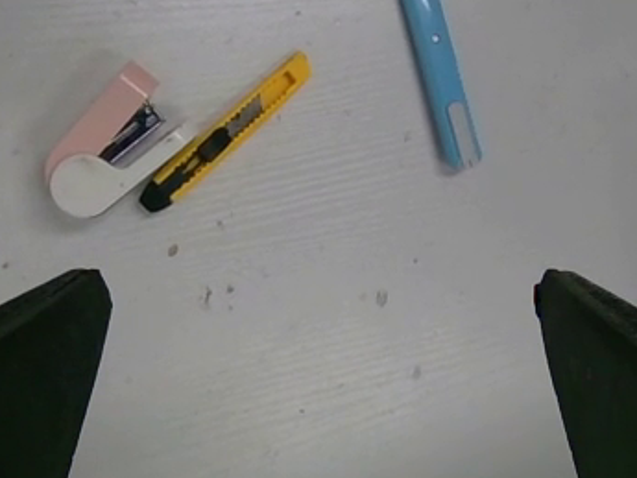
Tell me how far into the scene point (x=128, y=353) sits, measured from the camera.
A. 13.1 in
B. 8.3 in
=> A. 13.1 in
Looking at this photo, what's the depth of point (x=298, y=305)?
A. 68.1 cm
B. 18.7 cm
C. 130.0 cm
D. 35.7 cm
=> D. 35.7 cm
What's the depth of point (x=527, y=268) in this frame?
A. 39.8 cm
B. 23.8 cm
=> A. 39.8 cm
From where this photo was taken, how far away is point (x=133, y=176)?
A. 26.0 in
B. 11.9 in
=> B. 11.9 in
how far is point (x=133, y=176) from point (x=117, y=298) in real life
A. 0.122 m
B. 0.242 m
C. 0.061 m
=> C. 0.061 m
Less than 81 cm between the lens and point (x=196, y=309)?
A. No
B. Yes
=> B. Yes
